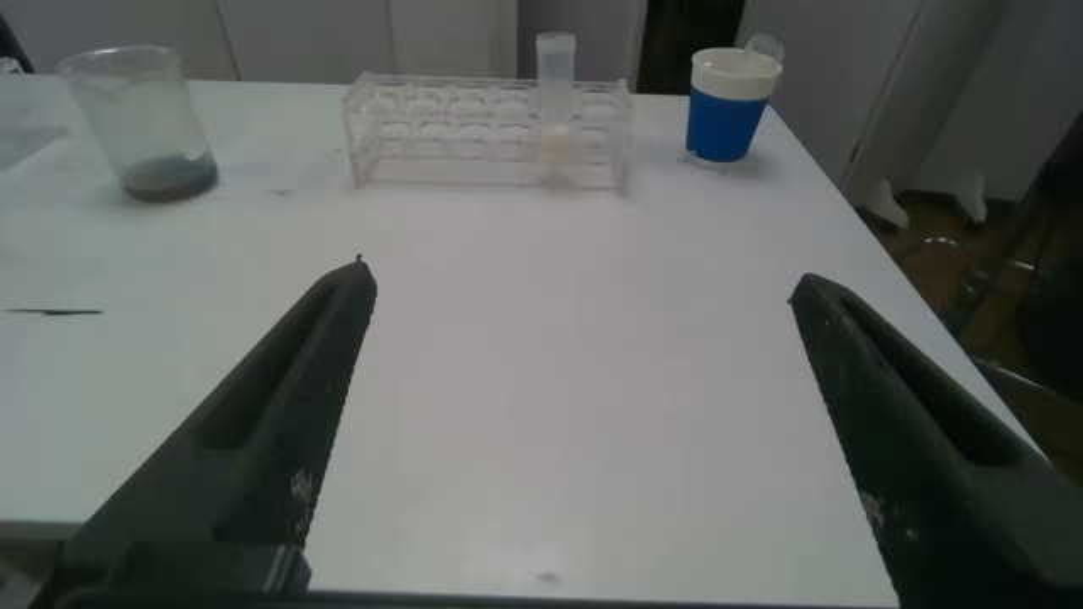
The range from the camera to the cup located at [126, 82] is 0.39 m.
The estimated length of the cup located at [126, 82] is 0.12 m.
